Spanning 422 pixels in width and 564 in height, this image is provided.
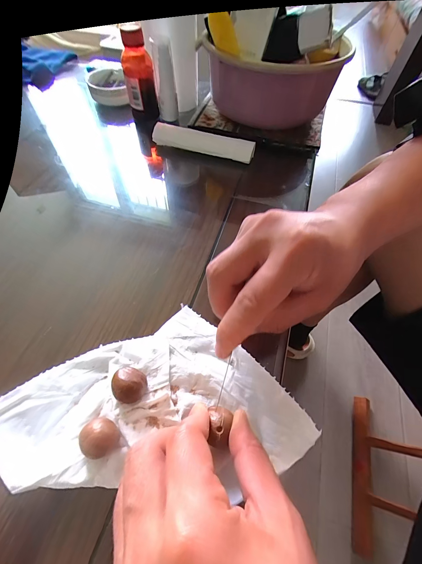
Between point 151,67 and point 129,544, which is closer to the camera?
point 129,544

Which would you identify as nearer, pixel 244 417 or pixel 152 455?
pixel 152 455

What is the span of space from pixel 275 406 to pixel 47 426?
0.536 feet

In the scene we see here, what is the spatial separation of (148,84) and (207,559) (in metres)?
0.493

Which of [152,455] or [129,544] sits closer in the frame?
[129,544]

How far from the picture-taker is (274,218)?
6.41 inches

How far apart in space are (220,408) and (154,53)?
0.445 meters

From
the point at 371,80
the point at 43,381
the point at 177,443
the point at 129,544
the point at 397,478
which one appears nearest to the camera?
the point at 129,544

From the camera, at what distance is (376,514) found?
0.535 m

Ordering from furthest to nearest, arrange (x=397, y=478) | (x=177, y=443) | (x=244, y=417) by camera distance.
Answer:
(x=397, y=478) → (x=244, y=417) → (x=177, y=443)

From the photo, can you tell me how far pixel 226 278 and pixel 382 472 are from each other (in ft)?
2.481

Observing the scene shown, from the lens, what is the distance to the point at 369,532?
52.0 centimetres

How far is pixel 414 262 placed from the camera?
0.310 m

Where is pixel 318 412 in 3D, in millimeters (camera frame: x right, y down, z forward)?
(282, 343, 657)

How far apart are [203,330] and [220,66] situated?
13.99 inches

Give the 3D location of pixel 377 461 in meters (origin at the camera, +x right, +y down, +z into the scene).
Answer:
(0.416, 0.448, 0.624)

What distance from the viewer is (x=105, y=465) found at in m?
0.163

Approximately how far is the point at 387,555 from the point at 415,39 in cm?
206.1

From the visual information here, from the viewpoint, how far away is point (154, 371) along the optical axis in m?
0.198

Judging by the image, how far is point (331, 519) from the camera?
0.547m

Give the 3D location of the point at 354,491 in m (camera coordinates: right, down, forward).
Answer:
(0.324, 0.471, 0.563)

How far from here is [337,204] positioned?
0.206 m

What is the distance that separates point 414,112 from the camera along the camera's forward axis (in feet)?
0.867
